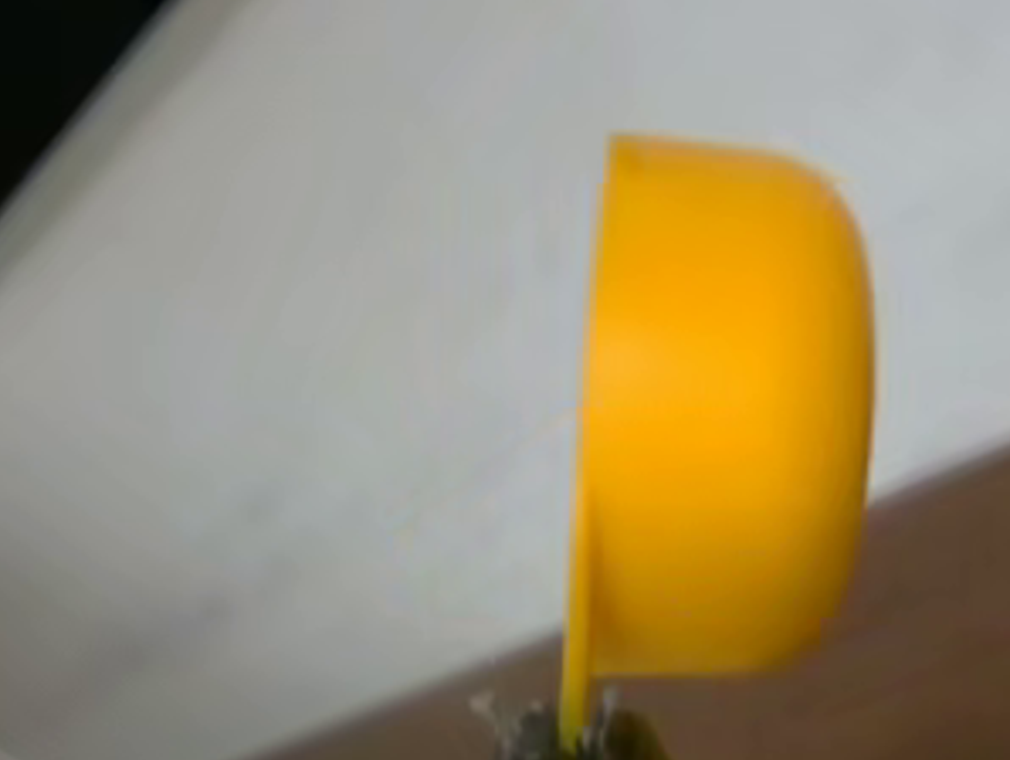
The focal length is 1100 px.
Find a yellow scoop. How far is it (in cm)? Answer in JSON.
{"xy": [726, 388], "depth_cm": 9.3}
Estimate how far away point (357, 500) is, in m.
0.645
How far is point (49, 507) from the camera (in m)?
0.725
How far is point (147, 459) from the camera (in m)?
0.670
